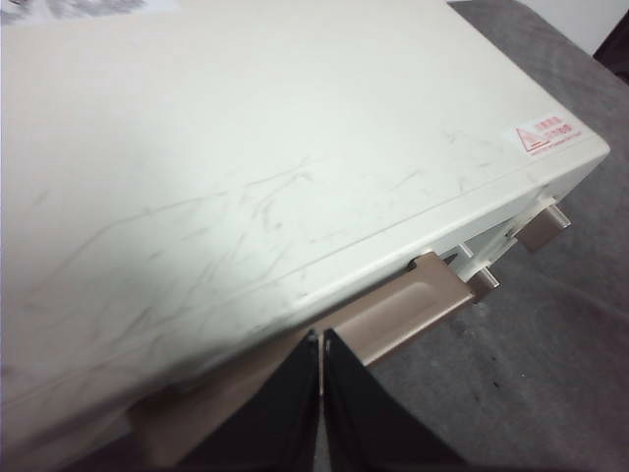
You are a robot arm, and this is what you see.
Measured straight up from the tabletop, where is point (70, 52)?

Its height is 0.0 centimetres.

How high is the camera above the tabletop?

It's 13.5 centimetres up.

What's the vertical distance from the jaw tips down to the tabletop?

The tips are 2.1 centimetres up.

